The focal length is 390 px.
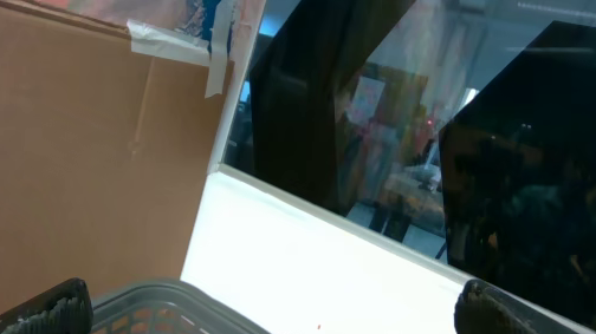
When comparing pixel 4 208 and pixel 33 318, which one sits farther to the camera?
pixel 4 208

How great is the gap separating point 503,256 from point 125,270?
68.3 cm

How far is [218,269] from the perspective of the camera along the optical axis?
2.821 feet

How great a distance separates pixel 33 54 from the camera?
443 millimetres

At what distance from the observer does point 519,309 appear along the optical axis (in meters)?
0.08

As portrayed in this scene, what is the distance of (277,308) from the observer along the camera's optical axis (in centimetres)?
80.1

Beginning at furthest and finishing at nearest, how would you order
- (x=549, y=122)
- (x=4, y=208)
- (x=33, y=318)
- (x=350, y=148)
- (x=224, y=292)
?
1. (x=224, y=292)
2. (x=350, y=148)
3. (x=549, y=122)
4. (x=4, y=208)
5. (x=33, y=318)

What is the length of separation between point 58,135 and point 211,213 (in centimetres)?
40.7

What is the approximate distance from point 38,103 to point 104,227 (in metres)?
0.25

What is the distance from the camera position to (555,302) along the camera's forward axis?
25.16 inches

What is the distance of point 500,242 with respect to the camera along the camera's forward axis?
667 millimetres

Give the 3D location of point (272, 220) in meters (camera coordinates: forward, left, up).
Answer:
(0.799, 0.054, -0.111)

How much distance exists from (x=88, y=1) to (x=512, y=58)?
650 mm

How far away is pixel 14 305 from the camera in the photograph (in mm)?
538

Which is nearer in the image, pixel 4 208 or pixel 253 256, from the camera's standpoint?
pixel 4 208

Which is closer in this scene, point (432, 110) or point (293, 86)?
point (432, 110)

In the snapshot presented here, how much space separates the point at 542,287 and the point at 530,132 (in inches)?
9.89

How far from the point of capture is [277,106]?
2.731 ft

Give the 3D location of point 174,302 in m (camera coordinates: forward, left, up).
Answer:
(0.537, 0.177, -0.195)

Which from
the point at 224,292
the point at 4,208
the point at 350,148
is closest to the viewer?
the point at 4,208

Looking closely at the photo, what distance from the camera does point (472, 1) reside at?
668mm

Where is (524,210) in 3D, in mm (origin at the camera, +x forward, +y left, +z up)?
(650, -368, -71)

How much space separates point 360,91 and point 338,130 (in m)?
0.09
